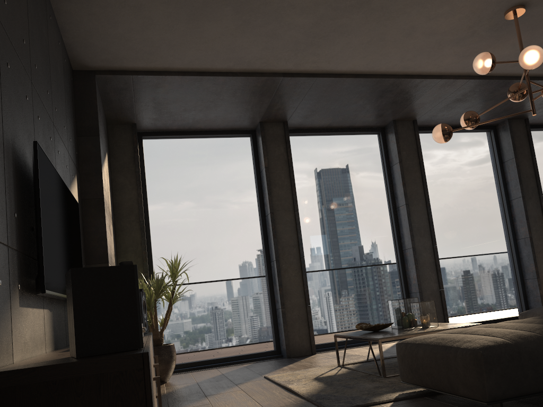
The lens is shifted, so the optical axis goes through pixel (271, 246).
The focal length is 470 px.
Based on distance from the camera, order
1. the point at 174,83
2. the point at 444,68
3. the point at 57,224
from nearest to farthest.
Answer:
the point at 57,224, the point at 174,83, the point at 444,68

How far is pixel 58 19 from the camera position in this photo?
144 inches

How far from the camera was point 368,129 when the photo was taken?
6.70 m

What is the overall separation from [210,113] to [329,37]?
5.92 feet

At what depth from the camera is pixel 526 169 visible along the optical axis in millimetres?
6983

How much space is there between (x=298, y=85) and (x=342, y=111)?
3.43ft

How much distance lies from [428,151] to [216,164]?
10.4 ft

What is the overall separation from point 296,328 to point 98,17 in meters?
3.89

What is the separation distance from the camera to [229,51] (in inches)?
173

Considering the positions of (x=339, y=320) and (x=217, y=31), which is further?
(x=339, y=320)

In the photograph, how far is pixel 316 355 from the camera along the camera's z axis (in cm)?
559

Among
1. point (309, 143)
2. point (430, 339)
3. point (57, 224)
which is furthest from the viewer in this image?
point (309, 143)

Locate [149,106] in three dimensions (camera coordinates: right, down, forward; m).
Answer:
(-1.37, -1.56, 5.24)

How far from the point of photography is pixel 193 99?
5202mm

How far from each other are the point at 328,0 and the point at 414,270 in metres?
3.69

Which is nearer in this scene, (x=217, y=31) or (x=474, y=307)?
(x=217, y=31)

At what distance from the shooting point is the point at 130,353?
1655 mm

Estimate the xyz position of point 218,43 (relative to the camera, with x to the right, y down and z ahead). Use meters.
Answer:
(-0.48, -1.84, 4.24)

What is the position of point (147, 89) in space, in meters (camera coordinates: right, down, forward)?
(-1.29, -1.62, 4.85)

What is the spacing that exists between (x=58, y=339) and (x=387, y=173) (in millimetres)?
5141

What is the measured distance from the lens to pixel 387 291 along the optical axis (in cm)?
644

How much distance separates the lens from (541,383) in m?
2.32

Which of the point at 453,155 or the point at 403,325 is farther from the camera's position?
the point at 453,155
